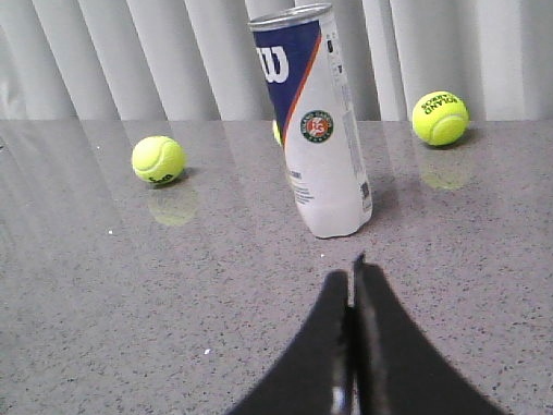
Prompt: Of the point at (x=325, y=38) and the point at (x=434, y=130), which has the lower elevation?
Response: The point at (x=434, y=130).

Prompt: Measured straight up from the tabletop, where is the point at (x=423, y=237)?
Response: ~0.000 m.

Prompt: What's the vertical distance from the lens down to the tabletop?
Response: ~0.252 m.

